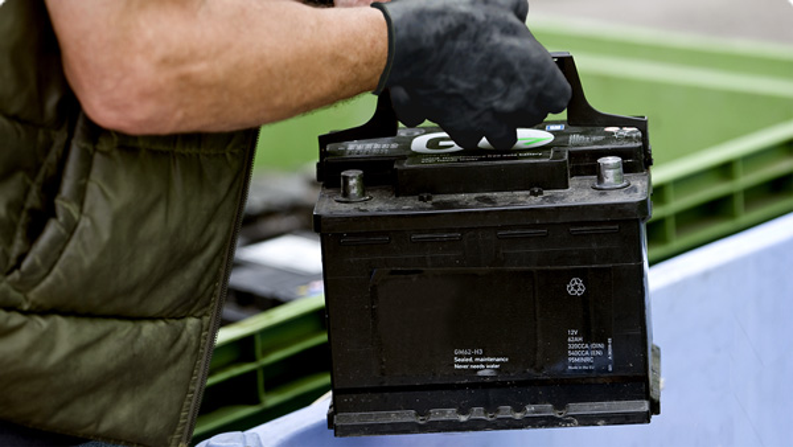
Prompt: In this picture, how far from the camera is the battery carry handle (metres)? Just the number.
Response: 1.31

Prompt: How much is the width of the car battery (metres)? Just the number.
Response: 0.23

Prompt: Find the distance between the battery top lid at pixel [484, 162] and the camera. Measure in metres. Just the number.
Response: 1.25

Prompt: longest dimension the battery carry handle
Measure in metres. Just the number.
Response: 0.24

